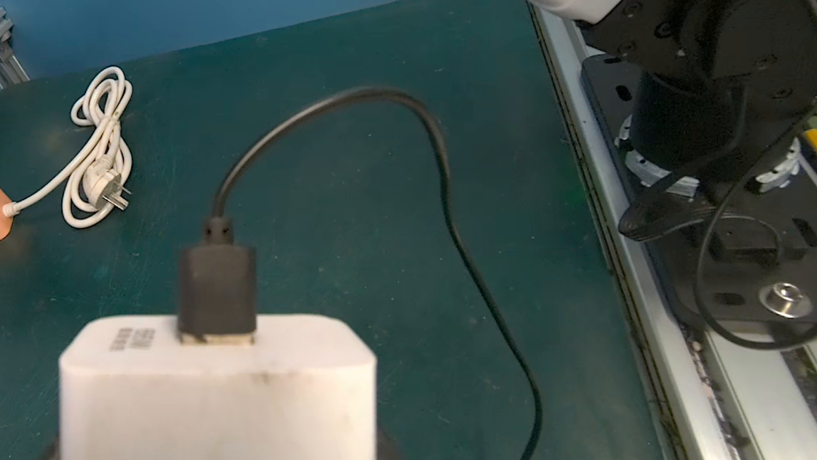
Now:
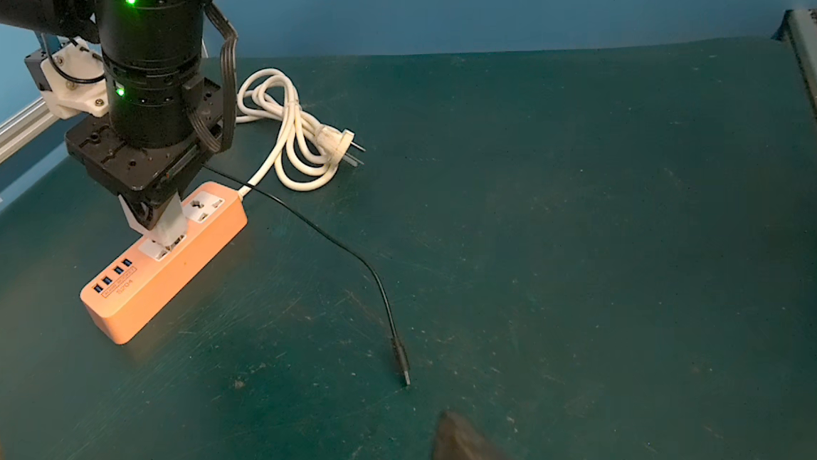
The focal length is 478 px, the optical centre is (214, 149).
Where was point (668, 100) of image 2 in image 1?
[431, 46]
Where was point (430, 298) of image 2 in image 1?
hidden
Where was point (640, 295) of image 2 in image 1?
[421, 252]
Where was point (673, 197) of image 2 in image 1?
[440, 144]
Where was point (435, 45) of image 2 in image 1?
[243, 26]
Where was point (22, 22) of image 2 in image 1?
moved
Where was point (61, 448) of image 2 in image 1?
out of view
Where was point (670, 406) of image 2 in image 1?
[450, 362]
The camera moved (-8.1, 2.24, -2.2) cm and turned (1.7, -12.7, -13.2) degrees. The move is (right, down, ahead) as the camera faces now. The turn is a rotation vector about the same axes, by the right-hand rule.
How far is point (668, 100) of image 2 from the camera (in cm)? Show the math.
Match in image 1: (431, 46)
Lens distortion: small
Without the rotation = (431, 46) rotated by (-1.7, 12.7, 13.2) degrees = (593, 120)
Parallax in x = 593 - 668 = -75 px
Pixels from centre = 593 - 214 = 379 px
Depth = (focal length · move right - pixels from centre · move ahead) / parallax = (478 · (-8.1) - 379 · (-2.2)) / (-75) = (-3871.8 - (-833.8)) / (-75) = -3038 / (-75) = 40.5 cm
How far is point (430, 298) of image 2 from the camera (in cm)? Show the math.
Match in image 1: hidden, so can't triangulate
Depth ≈ 31.9 cm
